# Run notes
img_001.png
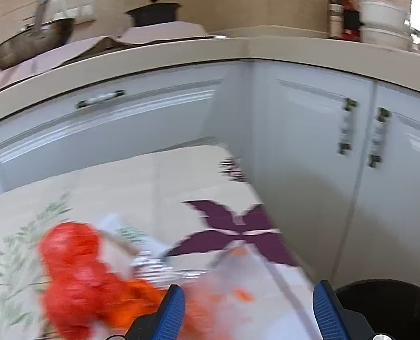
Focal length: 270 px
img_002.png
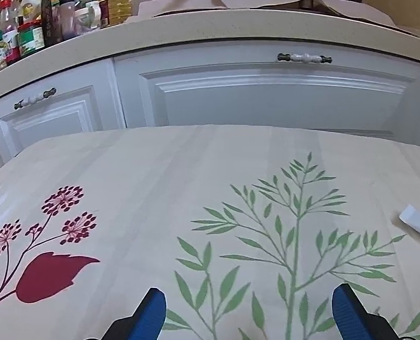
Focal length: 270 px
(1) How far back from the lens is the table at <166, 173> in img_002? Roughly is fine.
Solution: 29cm
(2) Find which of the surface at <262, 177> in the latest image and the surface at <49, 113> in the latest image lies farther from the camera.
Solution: the surface at <49, 113> in the latest image
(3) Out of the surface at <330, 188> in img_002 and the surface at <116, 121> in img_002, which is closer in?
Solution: the surface at <330, 188> in img_002
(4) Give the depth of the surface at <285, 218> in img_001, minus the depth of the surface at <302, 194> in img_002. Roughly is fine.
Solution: 56cm
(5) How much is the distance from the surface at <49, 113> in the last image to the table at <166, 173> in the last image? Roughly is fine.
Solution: 44cm
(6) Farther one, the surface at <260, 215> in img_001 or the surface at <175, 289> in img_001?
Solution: the surface at <260, 215> in img_001
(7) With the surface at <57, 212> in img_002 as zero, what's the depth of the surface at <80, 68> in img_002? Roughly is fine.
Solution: 24cm
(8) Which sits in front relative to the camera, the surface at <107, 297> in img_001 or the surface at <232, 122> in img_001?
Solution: the surface at <107, 297> in img_001
